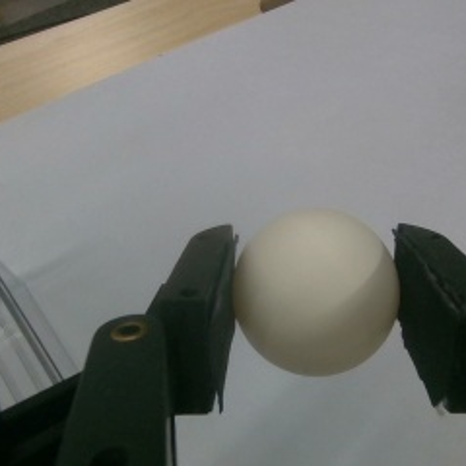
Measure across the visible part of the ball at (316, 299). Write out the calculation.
Physical span ≈ 3.4 cm
Edges: (316, 210), (316, 375)
Span in pixels = 375 − 210 = 165 px
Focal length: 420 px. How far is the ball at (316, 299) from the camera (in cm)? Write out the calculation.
Depth = focal length × physical span / span in pixels = 420 × 3.4 / 165 = 8.7 cm
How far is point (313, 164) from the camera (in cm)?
29.6
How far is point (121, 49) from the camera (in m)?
0.35
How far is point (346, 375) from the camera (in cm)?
22.8
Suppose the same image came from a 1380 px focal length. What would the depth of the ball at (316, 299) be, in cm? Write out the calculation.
Depth = focal length × physical span / span in pixels = 1380 × 3.4 / 165 = 28.4 cm
